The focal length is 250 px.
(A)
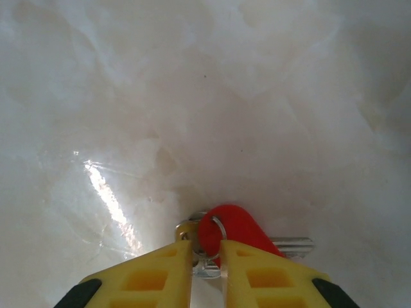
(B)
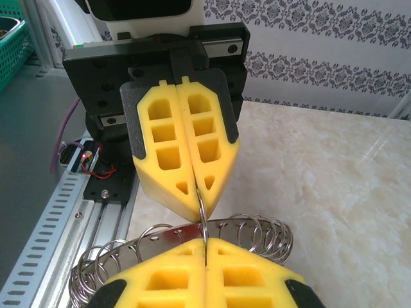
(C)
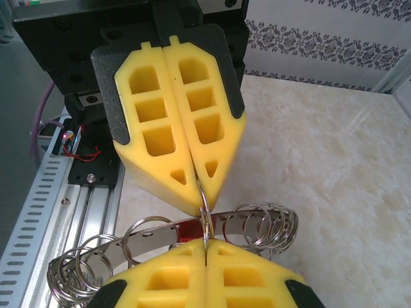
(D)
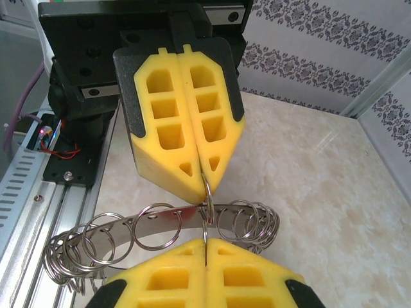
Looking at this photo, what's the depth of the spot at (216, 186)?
The depth is 108 mm.
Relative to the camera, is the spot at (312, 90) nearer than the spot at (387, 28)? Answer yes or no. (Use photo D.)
no
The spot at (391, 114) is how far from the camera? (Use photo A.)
Approximately 88 mm.
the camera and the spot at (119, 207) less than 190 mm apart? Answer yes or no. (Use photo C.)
no
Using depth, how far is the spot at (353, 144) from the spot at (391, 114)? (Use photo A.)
Roughly 16 mm.
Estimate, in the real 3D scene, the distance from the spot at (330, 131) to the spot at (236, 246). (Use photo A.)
Roughly 52 mm.
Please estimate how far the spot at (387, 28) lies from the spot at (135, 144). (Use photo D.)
About 810 mm, straight-line.
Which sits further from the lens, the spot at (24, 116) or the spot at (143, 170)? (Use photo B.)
The spot at (24, 116) is farther.
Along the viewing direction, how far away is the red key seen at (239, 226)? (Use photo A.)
93 mm.
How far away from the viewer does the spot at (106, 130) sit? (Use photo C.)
The depth is 390 mm.
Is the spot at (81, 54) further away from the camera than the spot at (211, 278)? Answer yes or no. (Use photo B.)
yes
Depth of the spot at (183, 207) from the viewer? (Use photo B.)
It's roughly 113 mm from the lens.
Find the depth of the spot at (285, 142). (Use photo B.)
That's 570 mm.
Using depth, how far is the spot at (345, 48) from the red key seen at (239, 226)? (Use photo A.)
The distance is about 73 mm.
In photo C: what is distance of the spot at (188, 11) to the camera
Close to 106 mm.
